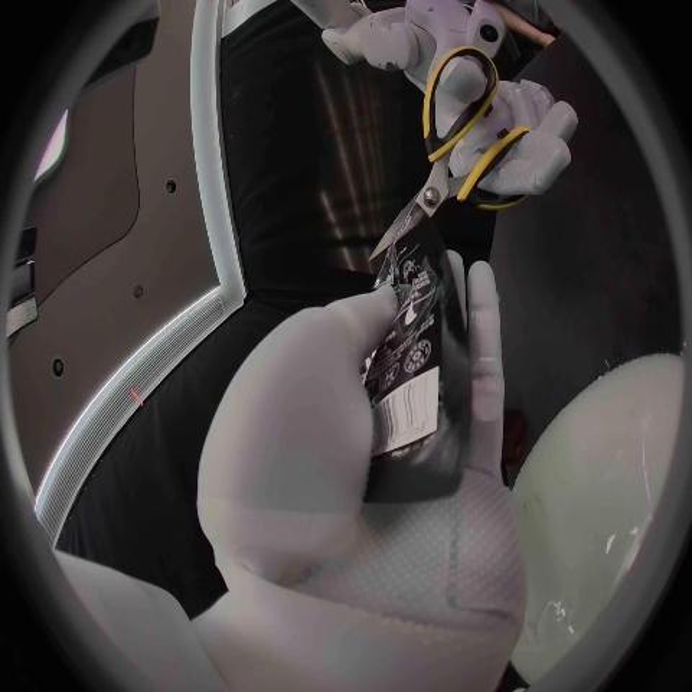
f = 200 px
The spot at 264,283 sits 140 cm from the camera.
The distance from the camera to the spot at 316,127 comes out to 75 cm.
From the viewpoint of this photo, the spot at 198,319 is 114 cm away.
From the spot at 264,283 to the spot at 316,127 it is 94 cm.
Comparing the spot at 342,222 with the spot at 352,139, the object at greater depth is the spot at 342,222.
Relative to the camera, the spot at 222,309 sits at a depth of 132 cm.
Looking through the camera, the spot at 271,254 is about 124 cm away.
